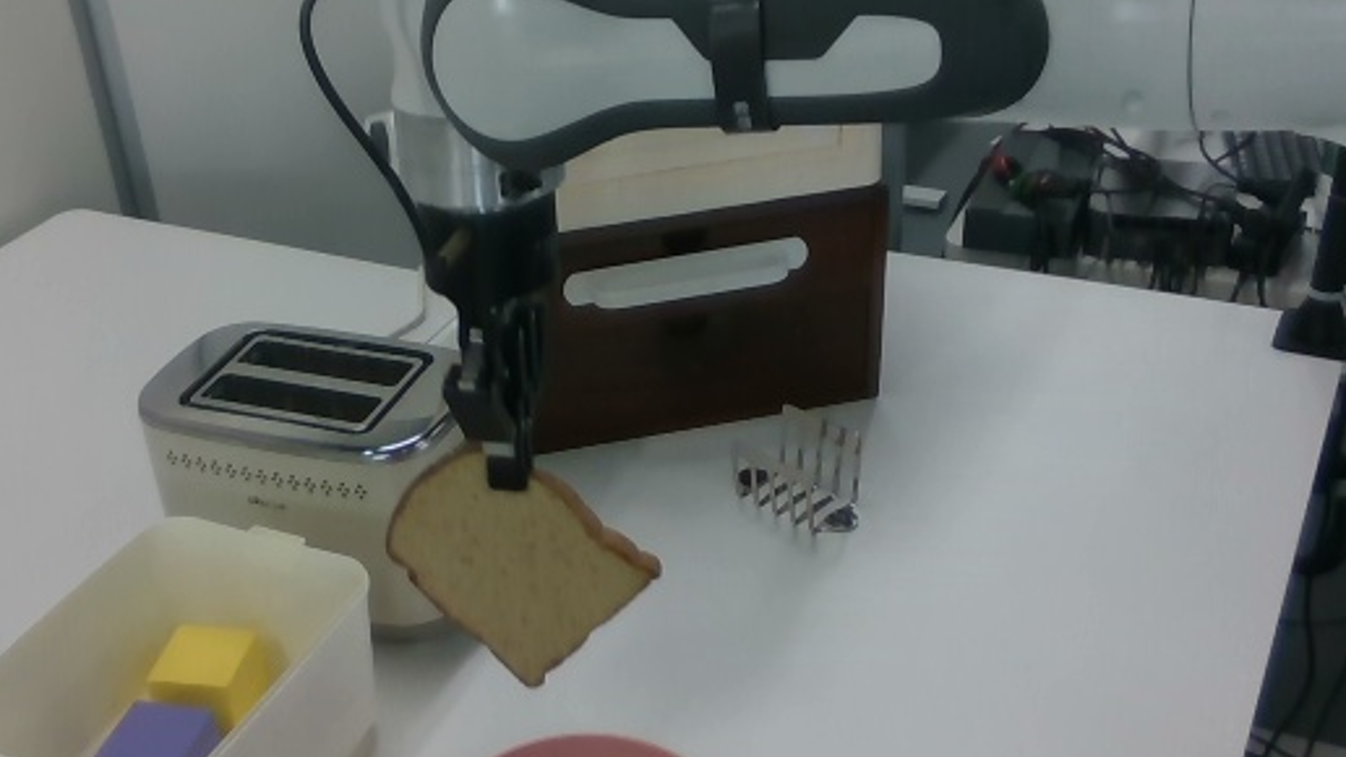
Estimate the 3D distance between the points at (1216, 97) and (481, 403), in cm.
38.9
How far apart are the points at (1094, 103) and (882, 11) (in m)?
0.093
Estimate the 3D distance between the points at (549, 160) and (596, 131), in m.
0.029
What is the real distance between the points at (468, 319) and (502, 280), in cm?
2.9
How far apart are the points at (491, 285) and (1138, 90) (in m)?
0.341
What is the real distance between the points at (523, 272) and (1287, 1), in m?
0.388
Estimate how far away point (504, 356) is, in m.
0.863
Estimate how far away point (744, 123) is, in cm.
63.8
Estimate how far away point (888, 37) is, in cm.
60.0
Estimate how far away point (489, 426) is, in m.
0.874
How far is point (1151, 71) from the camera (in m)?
0.598
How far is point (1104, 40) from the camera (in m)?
0.594
